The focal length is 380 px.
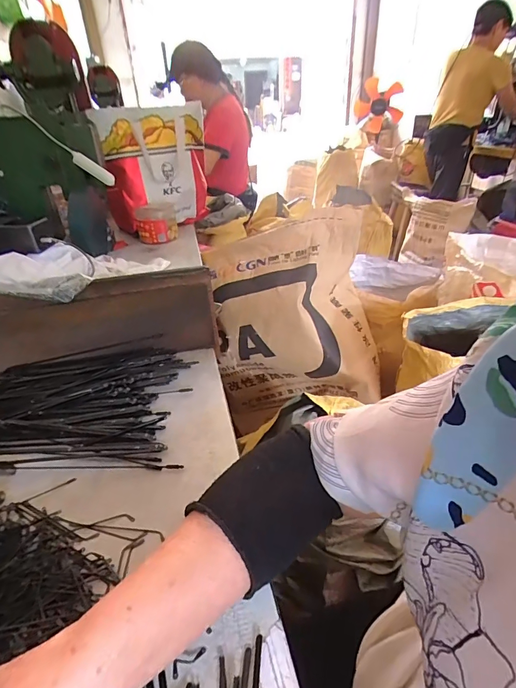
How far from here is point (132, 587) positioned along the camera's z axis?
21.4 cm

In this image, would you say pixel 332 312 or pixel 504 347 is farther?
pixel 332 312

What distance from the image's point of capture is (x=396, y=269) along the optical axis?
1208 millimetres

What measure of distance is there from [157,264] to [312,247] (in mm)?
336

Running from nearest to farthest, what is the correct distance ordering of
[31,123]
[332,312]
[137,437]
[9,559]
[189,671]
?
1. [189,671]
2. [9,559]
3. [137,437]
4. [31,123]
5. [332,312]

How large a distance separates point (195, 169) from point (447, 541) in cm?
97.3

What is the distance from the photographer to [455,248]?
117.4 centimetres

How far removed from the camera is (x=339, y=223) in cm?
85.8

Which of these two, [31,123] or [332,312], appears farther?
[332,312]

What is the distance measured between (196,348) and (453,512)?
399 mm

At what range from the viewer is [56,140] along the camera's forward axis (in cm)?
71.2

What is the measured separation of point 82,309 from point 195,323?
14.8 cm

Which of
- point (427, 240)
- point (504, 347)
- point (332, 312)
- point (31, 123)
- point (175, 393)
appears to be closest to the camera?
point (504, 347)

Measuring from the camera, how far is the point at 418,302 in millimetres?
1074

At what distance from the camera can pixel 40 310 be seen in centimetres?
48.1

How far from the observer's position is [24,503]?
0.343 meters

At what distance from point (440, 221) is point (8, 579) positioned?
8.635 ft

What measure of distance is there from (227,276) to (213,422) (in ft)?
1.749

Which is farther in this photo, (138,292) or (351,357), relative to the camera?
(351,357)

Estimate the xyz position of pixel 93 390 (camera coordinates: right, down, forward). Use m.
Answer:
(-0.194, 0.055, 0.445)

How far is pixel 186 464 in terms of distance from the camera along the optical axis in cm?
37.6

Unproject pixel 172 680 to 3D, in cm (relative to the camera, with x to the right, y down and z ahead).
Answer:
(-5.4, 21.0, 23.6)

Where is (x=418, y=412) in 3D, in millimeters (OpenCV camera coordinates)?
(100, 43, 235)
